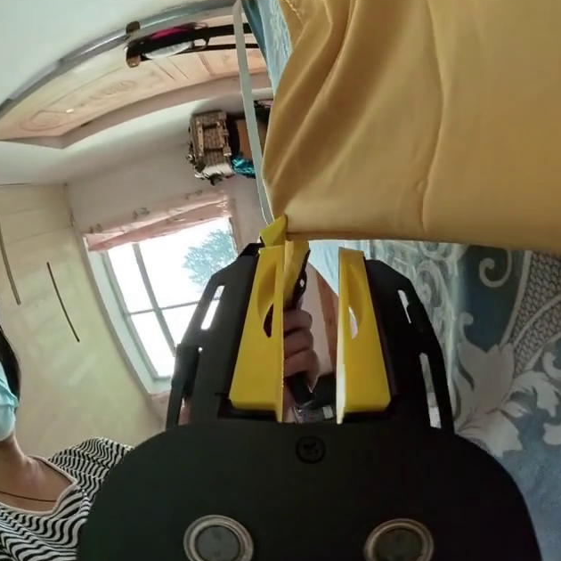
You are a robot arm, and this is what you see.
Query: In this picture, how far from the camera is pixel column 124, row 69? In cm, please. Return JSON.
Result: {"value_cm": 77.0}
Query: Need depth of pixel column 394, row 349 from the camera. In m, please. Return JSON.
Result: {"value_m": 0.071}
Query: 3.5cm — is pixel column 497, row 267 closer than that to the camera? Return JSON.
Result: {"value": false}
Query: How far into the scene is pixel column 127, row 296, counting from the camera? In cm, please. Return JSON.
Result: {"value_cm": 302.1}
